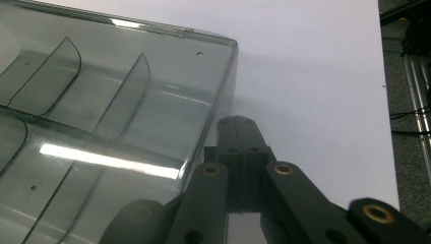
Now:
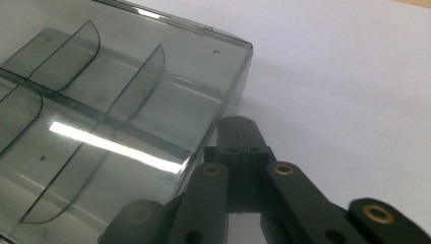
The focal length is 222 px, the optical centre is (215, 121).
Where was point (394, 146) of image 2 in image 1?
[293, 112]
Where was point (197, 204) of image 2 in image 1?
on the gripper
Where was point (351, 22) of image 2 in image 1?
[260, 0]
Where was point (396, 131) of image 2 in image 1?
[296, 97]
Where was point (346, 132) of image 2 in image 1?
[246, 105]
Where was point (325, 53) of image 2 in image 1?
[233, 32]
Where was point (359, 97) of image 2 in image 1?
[262, 69]
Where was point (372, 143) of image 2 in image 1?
[272, 112]
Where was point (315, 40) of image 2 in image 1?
[224, 21]
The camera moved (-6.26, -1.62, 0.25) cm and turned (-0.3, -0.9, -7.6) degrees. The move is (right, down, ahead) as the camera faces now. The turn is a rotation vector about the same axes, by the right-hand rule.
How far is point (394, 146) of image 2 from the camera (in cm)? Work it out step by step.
In image 1: (293, 112)
Lens distortion: small
Corrected for the turn = (293, 112) rotated by (0.3, 0.9, 7.6) degrees = (298, 121)
Parallax in x = 298 - 394 = -96 px
Pixels from centre = 298 - 215 = 83 px
Depth = (focal length · move right - pixels from centre · move ahead) / parallax = (222 · (-6.26) - 83 · 0.25) / (-96) = (-1389.72 - 20.75) / (-96) = -1410.47 / (-96) = 14.7 cm
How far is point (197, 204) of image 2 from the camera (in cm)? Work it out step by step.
In image 1: it moves with the camera, so can't triangulate
Depth by eye ≈ 5.6 cm
